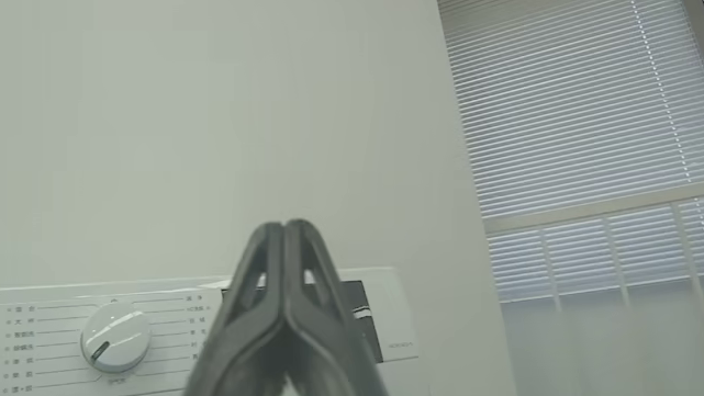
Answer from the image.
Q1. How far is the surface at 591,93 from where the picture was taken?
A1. 5.9 feet

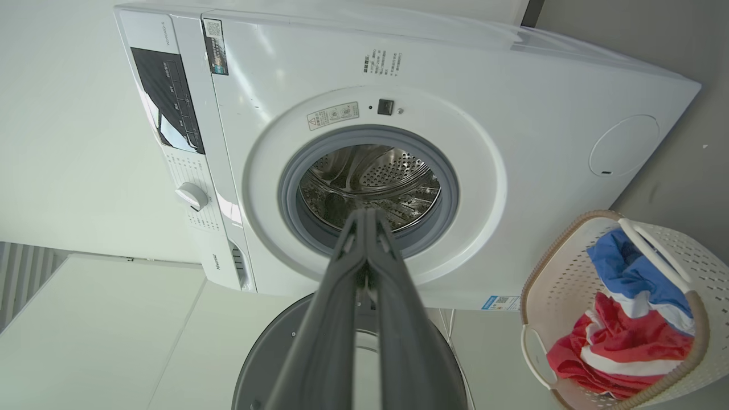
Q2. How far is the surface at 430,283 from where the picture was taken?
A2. 2.2 feet

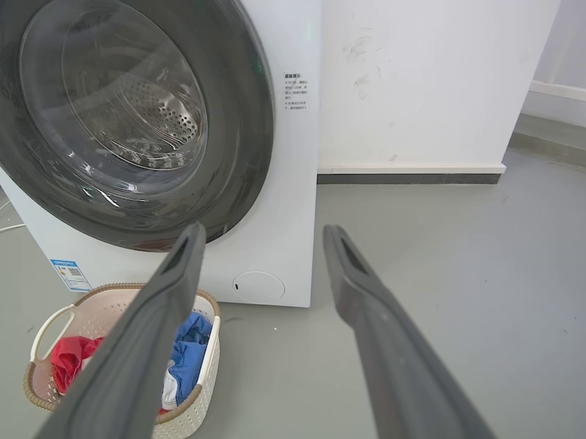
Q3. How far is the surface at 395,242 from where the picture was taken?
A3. 3.0 feet

